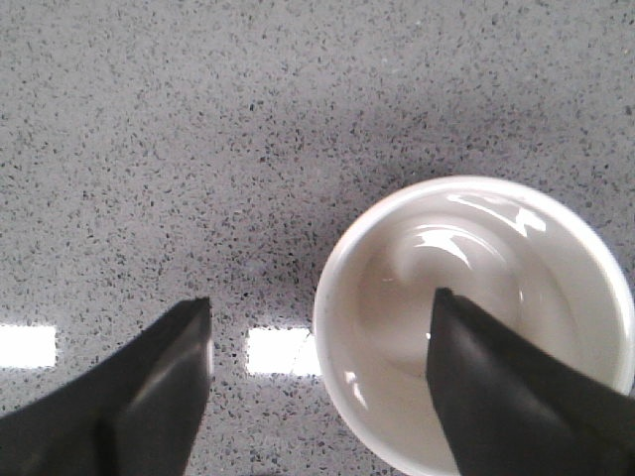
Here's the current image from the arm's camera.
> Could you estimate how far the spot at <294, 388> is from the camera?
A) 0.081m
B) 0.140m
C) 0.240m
C) 0.240m
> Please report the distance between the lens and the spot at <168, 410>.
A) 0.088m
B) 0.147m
A) 0.088m
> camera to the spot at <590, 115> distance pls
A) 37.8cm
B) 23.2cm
B) 23.2cm
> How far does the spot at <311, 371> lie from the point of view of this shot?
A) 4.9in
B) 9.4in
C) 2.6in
B) 9.4in
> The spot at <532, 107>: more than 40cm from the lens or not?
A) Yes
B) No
B) No
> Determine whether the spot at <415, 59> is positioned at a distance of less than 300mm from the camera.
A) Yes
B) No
A) Yes
